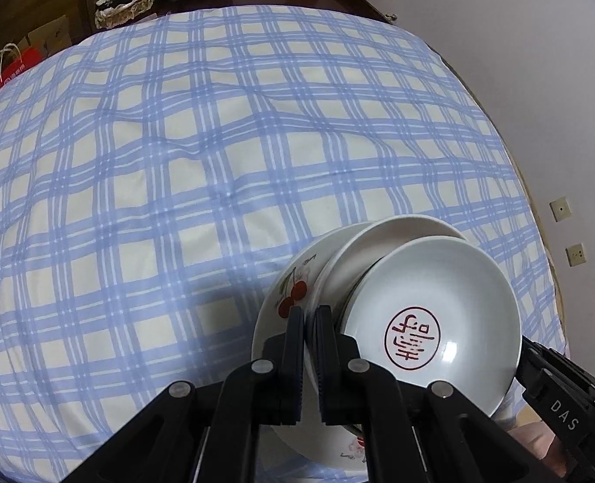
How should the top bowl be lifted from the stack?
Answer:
Grip it gently by the rim and lift it slowly straight out so it doesn't knock the dishes beneath it.
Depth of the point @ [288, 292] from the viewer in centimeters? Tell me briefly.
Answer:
15.9 cm.
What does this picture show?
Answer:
A black gripper is at a stack of white dishes on a surface covered with a blue and white checked cloth.
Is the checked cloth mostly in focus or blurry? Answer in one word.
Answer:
Focused
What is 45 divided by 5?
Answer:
45 divided by 5 is 9.
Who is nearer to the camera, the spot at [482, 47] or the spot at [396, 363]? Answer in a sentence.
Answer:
The spot at [396, 363] is nearer the lens.
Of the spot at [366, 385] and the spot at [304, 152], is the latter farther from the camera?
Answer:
yes
